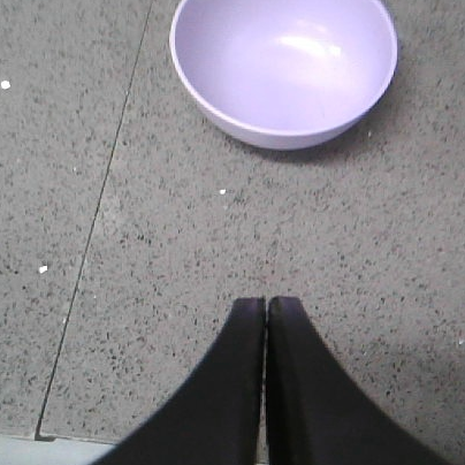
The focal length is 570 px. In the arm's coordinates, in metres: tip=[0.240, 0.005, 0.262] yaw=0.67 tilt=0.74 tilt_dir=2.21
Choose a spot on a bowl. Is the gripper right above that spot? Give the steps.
Bowl: pixel (283, 48)
Where the gripper would land: (248, 385)
Gap right in the image: about 0.019 m
Gap up in the image: about 0.219 m
Image right, in the arm's axes = (cos(yaw), sin(yaw)) = (cos(0.67), sin(0.67)) = (0.784, 0.621)
Image up, in the arm's axes = (-sin(yaw), cos(yaw)) = (-0.621, 0.784)
Move = gap right * image right + gap up * image up = 0.019 * (0.784, 0.621) + 0.219 * (-0.621, 0.784) = (-0.121, 0.183) m
Target = tip + move = (0.240, 0.005) + (-0.121, 0.183) = (0.119, 0.188) m
Distance to move = sqrt((-0.121)^2 + 0.183^2) = 0.219 m
Lined up (within 0.02 m)? 0.219 >= 0.02, so no
